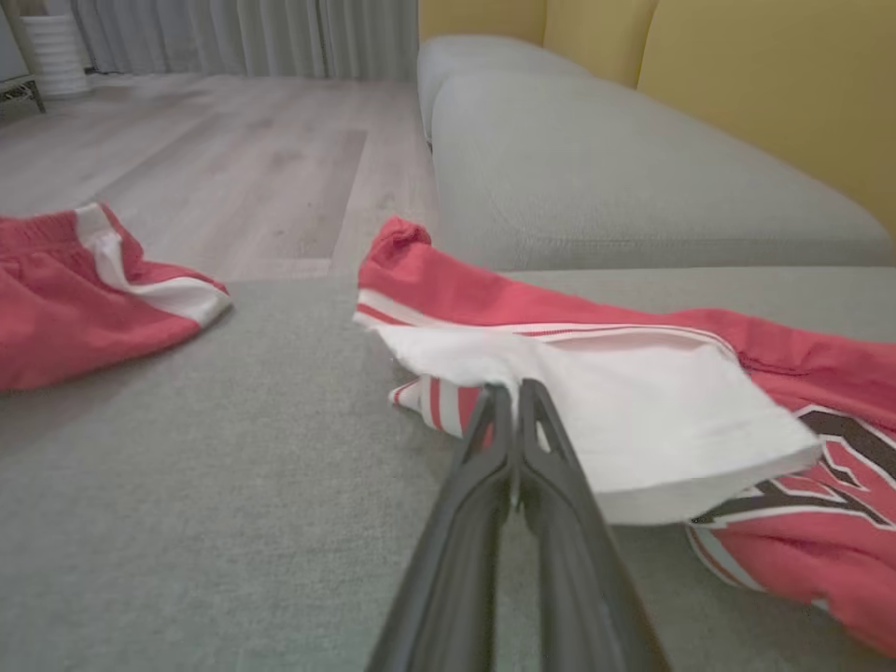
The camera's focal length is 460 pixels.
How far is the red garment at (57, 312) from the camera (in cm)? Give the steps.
Actual span ~ 7.2 cm
Edges: (27, 218), (77, 375)
Span in pixels = sqrt((77 - 27)**2 + (375 - 218)**2) = 165 px
Depth = focal length * actual span / span in pixels = 460 * 7.2 / 165 = 20.1 cm
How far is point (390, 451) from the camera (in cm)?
18.3
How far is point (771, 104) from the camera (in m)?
0.849
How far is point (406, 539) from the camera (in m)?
0.154
